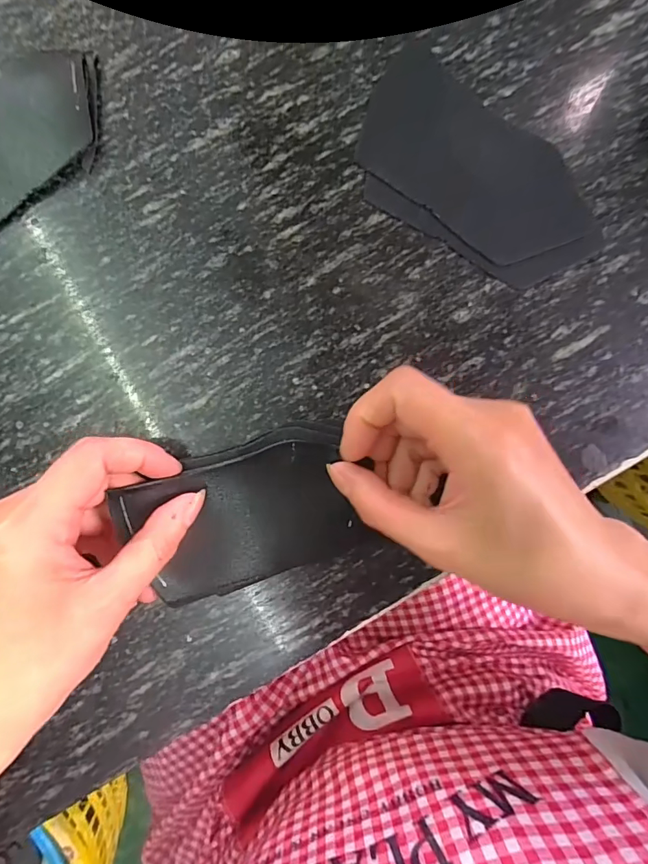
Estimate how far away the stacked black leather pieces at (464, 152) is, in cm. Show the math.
Endpoints: (377, 81), (597, 251)
Physical size ≈ 14.1 cm
Apparent size = sqrt((597 - 377)^2 + (251 - 81)^2) = 278 px
Focal length ≈ 450 px
Depth = focal length * physical size / apparent size = 450 * 14.1 / 278 = 22.8 cm
